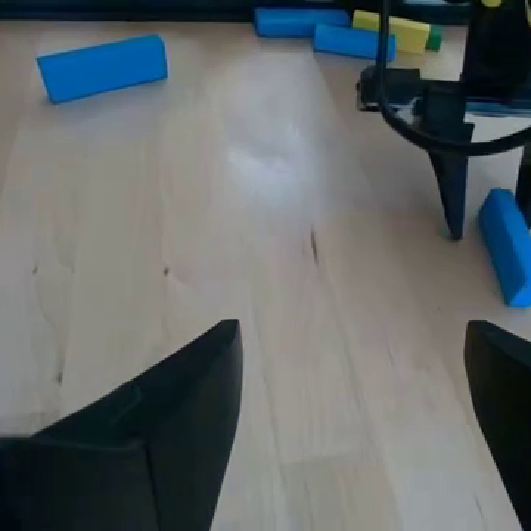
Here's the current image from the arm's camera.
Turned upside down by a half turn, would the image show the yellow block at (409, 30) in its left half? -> Yes
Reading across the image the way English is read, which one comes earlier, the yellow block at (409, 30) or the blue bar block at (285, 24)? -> The blue bar block
